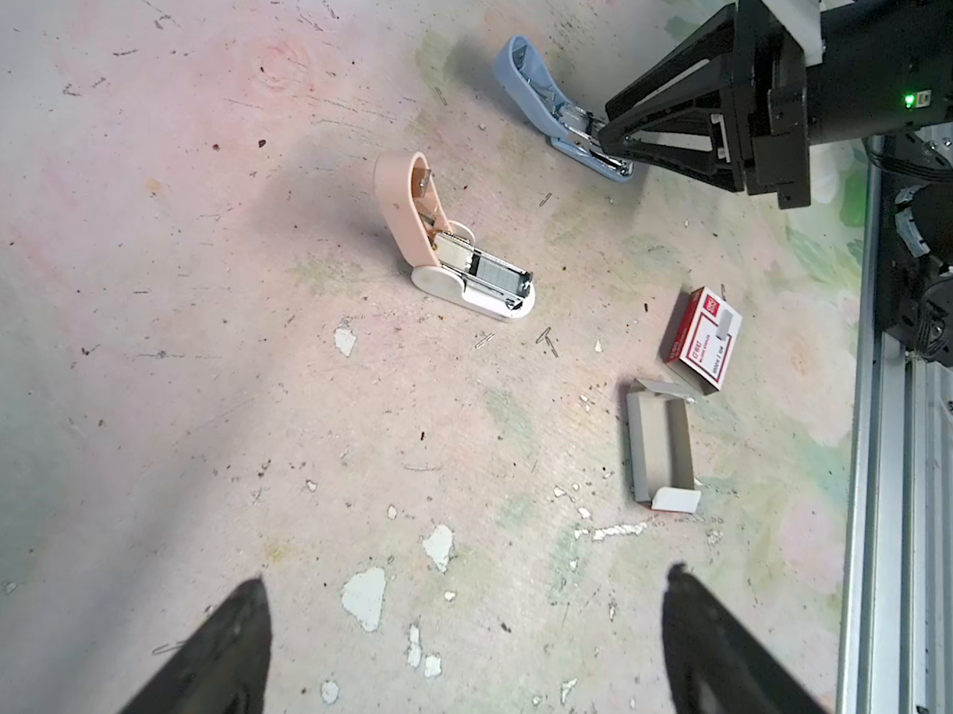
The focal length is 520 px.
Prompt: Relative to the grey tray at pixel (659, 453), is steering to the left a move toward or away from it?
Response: away from

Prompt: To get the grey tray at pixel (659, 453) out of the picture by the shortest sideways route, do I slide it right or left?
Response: right

